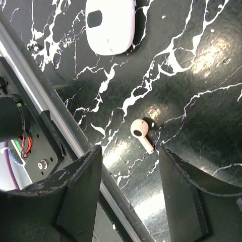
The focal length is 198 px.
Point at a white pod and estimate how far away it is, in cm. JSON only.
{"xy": [140, 128], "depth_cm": 16.6}
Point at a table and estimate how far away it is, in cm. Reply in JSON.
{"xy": [220, 100], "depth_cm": 13.7}
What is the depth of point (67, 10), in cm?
20.9
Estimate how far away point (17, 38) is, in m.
0.285
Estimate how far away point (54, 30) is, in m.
0.227
